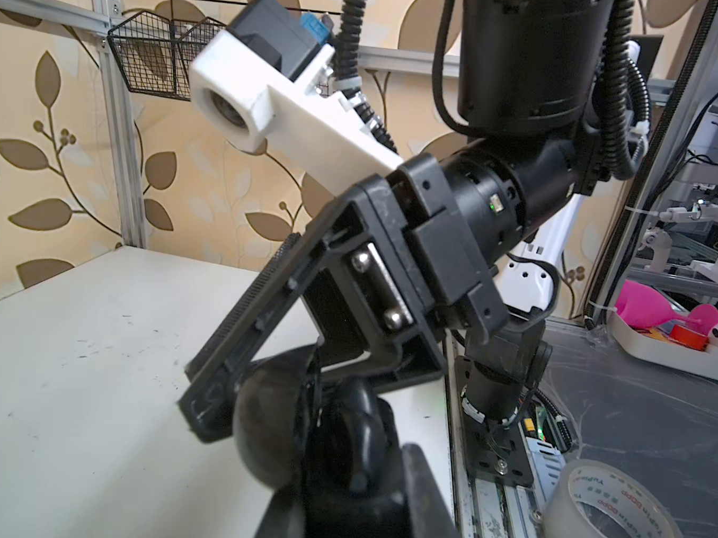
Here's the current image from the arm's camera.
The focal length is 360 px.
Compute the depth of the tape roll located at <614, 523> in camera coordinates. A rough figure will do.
0.35 m.
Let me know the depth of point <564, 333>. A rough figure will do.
0.67 m.
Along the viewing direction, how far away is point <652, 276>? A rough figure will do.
0.99 m.
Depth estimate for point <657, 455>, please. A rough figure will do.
0.44 m.
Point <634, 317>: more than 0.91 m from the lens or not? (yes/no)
No.
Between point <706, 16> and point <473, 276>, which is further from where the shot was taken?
Point <706, 16>.
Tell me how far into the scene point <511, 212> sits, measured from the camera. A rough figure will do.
0.16 m.
